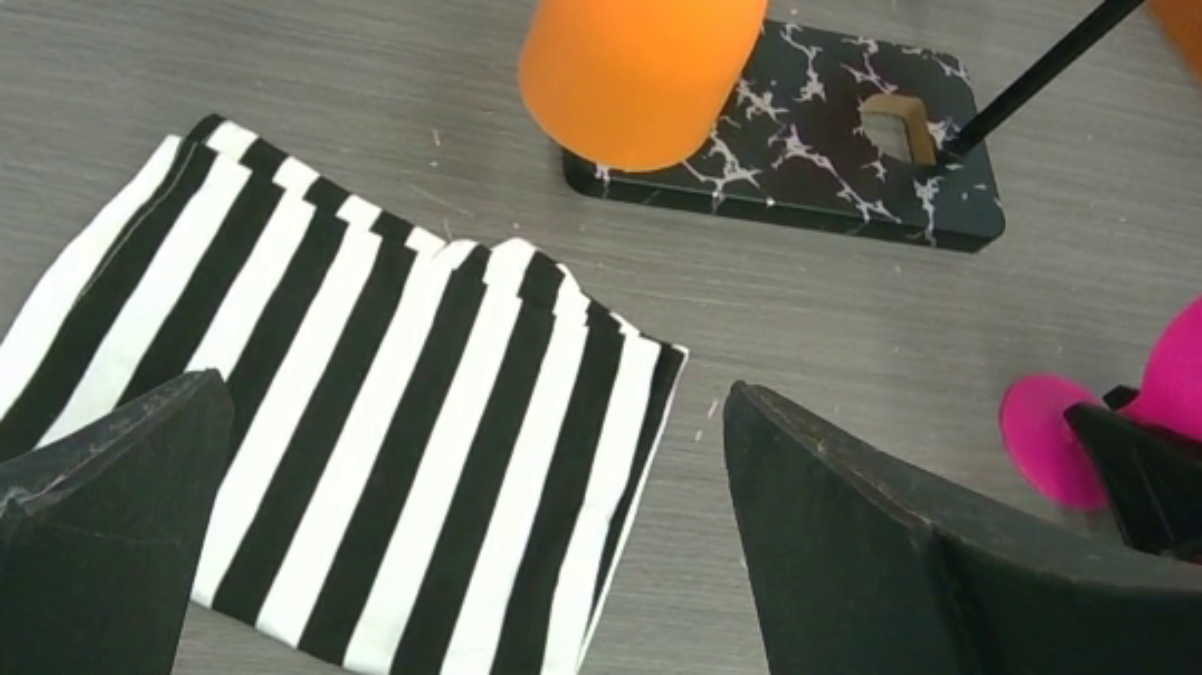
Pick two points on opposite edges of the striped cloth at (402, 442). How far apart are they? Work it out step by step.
True span: about 28.6 cm
Edges: (34, 293), (627, 533)
Span in the image = sqrt((627 - 34)^2 + (533 - 293)^2) = 640 px
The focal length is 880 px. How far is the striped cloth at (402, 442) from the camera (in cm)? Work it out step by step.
Distance from the camera = focal length * true span / span in the image = 880 * 28.6 / 640 = 39.3 cm
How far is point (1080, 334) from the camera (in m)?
0.501
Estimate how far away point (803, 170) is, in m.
0.492
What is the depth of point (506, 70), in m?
0.507
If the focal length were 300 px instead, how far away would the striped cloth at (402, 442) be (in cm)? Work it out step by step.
Distance from the camera = focal length * true span / span in the image = 300 * 28.6 / 640 = 13.4 cm
